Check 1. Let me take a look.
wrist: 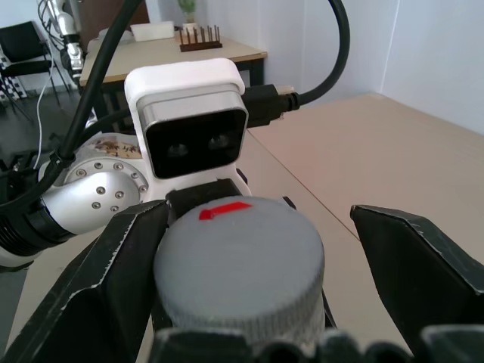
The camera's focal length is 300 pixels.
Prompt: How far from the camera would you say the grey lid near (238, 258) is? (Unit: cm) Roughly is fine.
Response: 8 cm

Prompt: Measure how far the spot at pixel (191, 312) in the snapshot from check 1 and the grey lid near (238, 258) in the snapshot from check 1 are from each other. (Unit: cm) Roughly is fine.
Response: 2 cm

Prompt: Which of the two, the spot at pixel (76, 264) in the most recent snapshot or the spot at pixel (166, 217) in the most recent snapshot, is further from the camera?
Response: the spot at pixel (166, 217) in the most recent snapshot

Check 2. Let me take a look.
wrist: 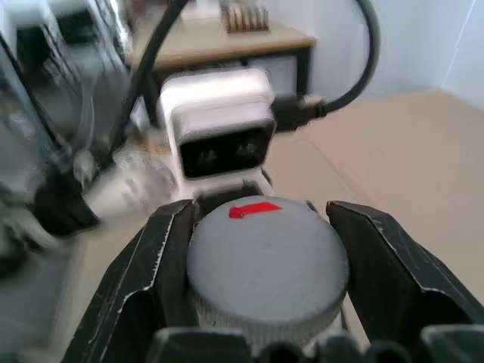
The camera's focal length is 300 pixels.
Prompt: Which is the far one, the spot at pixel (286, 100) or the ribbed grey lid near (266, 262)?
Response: the spot at pixel (286, 100)

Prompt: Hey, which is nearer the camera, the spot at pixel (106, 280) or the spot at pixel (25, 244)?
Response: the spot at pixel (106, 280)

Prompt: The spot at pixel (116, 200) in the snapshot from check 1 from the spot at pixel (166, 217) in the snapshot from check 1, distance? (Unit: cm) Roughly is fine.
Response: 14 cm

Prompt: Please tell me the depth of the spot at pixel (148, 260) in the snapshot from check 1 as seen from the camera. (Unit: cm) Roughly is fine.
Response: 8 cm

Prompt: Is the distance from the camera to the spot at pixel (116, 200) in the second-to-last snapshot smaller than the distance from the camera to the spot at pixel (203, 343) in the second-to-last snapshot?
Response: nope

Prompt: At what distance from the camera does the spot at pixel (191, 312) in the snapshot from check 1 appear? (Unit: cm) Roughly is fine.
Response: 7 cm

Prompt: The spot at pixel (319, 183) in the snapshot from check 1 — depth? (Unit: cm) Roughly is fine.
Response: 50 cm

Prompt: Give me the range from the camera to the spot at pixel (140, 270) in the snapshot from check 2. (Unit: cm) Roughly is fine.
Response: 6 cm

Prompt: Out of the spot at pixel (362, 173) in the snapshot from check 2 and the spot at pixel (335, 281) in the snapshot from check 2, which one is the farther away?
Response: the spot at pixel (362, 173) in the snapshot from check 2

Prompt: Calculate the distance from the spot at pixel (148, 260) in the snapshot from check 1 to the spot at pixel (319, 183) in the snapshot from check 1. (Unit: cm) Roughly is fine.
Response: 45 cm

